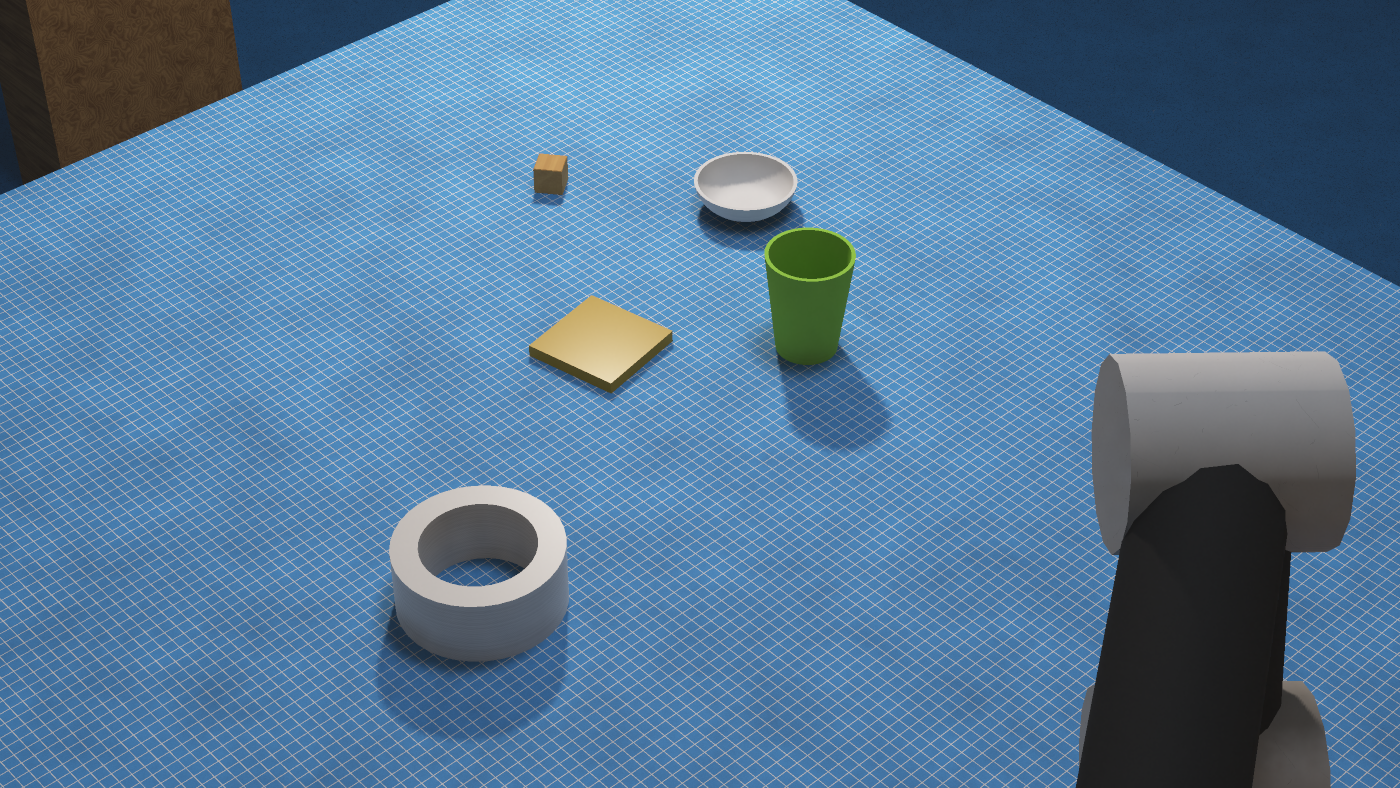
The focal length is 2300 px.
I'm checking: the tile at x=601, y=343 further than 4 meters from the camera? No
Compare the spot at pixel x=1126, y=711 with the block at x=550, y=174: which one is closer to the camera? The spot at pixel x=1126, y=711
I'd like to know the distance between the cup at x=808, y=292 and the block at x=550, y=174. About 0.30 meters
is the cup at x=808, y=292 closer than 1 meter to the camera No
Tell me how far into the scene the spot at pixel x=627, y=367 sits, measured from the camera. About 1.65 meters
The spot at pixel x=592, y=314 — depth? About 1.70 meters
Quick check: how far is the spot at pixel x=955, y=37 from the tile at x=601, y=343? About 1.72 meters
